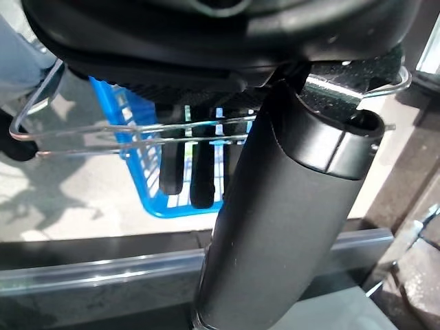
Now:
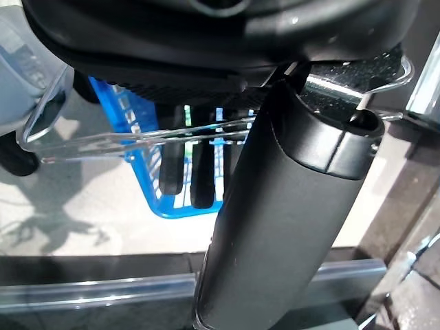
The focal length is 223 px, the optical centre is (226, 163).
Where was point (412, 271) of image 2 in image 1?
[419, 239]
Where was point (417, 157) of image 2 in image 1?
[426, 123]
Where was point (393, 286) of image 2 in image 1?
[400, 254]
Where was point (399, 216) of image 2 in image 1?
[407, 185]
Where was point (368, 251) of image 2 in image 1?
[374, 222]
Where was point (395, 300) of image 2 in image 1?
[402, 267]
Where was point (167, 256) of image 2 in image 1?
[175, 234]
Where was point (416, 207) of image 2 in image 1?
[424, 175]
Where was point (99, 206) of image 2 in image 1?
[104, 188]
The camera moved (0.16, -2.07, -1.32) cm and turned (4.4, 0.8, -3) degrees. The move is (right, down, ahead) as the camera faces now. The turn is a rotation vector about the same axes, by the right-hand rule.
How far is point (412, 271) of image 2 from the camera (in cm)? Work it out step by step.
Match in image 1: (419, 239)
Lens distortion: small
With the camera's turn undone = (419, 239) rotated by (-4.4, -0.8, 3) degrees = (415, 268)
Shift in x = 415 - 412 = 3 px, too small to triangulate
Depth: about 102.1 cm
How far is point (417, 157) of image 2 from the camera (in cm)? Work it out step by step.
Match in image 1: (426, 123)
Lens distortion: small
With the camera's turn undone = (426, 123) rotated by (-4.4, -0.8, 3) degrees = (420, 151)
Shift in y = 151 - 157 = -6 px, too small to triangulate
Depth: about 89.8 cm
